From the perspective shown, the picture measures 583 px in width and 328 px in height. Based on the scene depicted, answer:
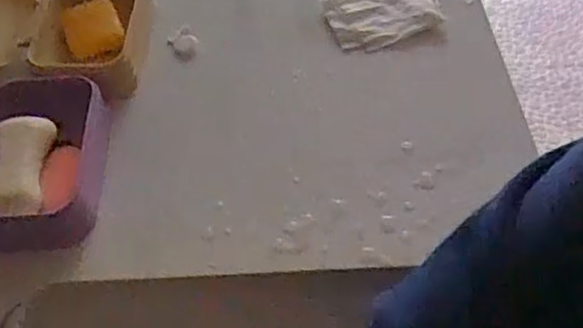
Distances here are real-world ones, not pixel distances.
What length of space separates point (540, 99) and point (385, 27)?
120.4 centimetres

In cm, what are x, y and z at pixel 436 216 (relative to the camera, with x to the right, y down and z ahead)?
(10.0, 3.6, 46.4)

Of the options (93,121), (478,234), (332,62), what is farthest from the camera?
(332,62)

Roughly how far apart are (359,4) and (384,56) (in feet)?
0.20

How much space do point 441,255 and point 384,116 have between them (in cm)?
20.7

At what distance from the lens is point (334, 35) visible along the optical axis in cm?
57.5

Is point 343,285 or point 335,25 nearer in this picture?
point 343,285

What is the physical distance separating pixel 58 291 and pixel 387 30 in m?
0.34

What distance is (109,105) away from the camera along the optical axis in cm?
51.6

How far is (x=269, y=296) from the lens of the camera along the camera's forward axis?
0.45m

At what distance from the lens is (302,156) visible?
49.6 centimetres

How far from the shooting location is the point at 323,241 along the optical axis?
457 millimetres

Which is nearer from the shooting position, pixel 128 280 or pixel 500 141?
pixel 128 280

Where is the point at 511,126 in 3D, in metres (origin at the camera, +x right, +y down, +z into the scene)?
(0.170, -0.029, 0.514)

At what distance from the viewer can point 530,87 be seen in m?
1.69

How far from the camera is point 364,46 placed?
0.57 metres

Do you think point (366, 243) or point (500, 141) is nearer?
point (366, 243)

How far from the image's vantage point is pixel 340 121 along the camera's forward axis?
0.52 meters

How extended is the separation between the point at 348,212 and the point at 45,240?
210 millimetres

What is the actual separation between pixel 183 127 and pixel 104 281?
0.448 ft

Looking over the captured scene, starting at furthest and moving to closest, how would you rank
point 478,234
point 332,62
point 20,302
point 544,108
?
point 544,108
point 332,62
point 20,302
point 478,234

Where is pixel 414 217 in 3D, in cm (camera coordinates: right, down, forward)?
(8.5, 3.7, 46.4)

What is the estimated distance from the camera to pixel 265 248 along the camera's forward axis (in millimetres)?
453
